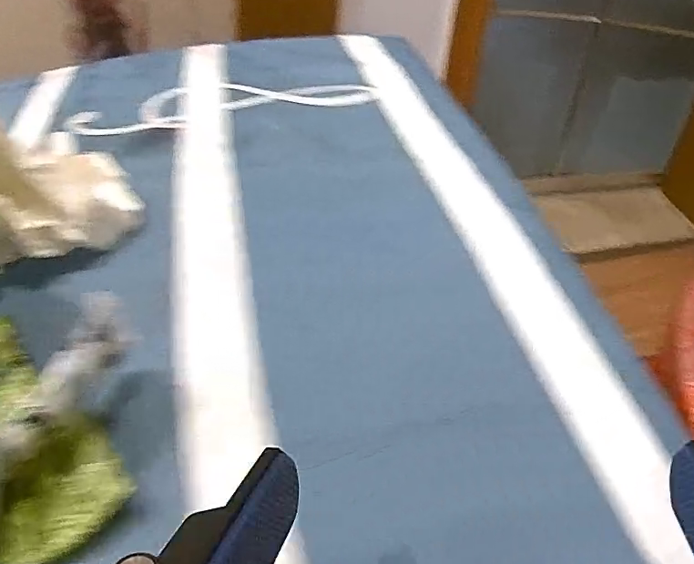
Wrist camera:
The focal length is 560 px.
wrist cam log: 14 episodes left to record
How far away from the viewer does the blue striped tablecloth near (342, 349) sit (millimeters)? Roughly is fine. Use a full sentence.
The camera sees the blue striped tablecloth near (342, 349) at a depth of 211 mm.
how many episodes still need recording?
14 episodes
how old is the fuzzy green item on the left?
The photo gives no way to tell how old it is.
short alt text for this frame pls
Gripper above a blue and white striped surface
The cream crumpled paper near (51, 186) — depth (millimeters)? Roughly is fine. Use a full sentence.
In this image, the depth of the cream crumpled paper near (51, 186) is roughly 227 mm.
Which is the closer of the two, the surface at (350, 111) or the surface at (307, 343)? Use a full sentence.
Between the surface at (350, 111) and the surface at (307, 343), the one closer to the camera is the surface at (307, 343).
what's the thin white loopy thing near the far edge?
It looks like a white cord or cable lying in loops.
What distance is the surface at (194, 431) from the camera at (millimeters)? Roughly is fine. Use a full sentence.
The surface at (194, 431) is at a depth of 184 mm.
